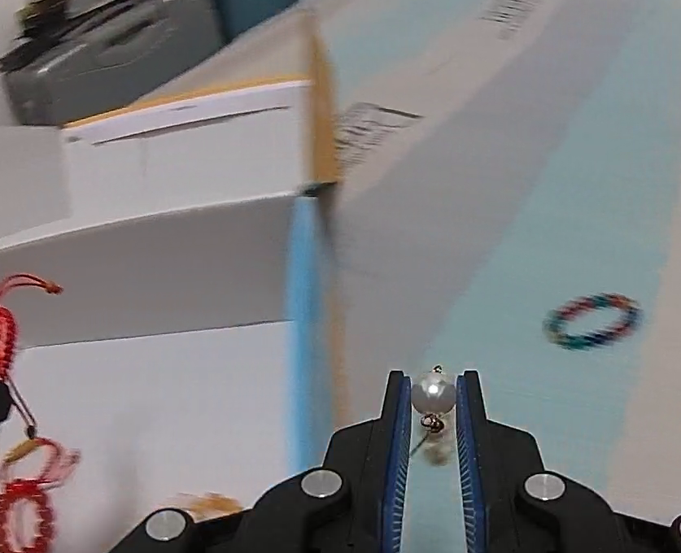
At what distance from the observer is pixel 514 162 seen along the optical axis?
51.3 centimetres

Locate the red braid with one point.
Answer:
(2, 337)

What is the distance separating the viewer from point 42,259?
0.344 m

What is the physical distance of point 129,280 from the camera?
0.361m

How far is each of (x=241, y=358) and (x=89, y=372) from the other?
0.149 meters

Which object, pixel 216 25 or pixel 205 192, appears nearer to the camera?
pixel 205 192

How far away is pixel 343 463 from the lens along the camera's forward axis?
0.281ft

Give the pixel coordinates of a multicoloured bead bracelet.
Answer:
[592, 320]

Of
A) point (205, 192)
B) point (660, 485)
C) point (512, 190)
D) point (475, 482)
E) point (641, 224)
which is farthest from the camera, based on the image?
point (205, 192)

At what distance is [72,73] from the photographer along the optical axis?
0.760m

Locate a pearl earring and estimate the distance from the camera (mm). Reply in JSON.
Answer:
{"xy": [434, 393], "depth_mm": 126}

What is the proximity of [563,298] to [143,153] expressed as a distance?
46.9 centimetres

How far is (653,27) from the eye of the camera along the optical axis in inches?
28.79

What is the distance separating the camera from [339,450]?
0.090 metres

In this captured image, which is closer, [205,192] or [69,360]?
[69,360]

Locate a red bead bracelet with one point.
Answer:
(23,520)

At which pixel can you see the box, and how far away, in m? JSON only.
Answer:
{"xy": [124, 256], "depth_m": 0.344}

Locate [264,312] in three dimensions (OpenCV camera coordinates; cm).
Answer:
(-6.0, 2.8, 39.0)

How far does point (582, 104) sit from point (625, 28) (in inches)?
13.52

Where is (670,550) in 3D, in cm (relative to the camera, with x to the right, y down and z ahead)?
(4.5, 4.1, 5.3)

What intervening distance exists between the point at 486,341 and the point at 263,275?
0.555 ft

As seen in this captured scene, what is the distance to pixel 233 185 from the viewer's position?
53.9cm
